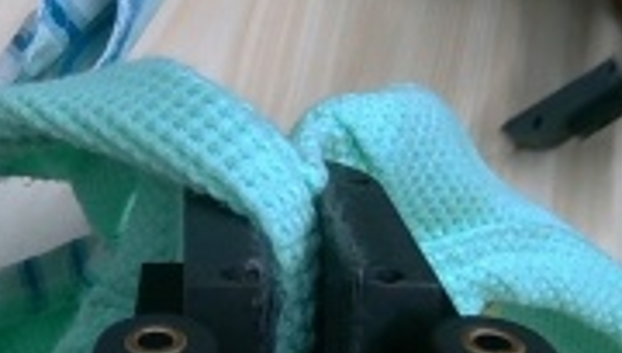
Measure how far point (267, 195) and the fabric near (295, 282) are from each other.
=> approximately 1 centimetre
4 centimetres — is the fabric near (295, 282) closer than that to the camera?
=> no
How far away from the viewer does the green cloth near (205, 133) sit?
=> approximately 10 centimetres
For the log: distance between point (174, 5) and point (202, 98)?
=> approximately 19 centimetres
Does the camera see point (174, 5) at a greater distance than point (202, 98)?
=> yes
